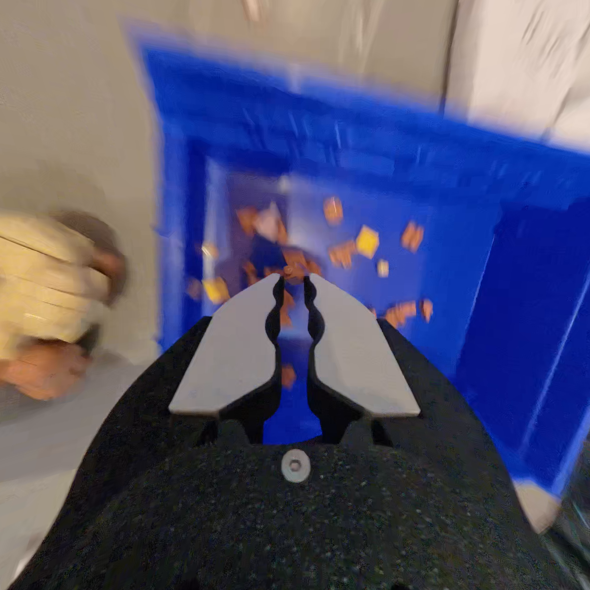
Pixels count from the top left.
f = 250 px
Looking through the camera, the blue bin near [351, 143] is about fourteen centimetres away.
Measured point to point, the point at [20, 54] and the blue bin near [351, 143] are twenty-three centimetres apart.
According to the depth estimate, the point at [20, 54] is sixteen centimetres from the camera.
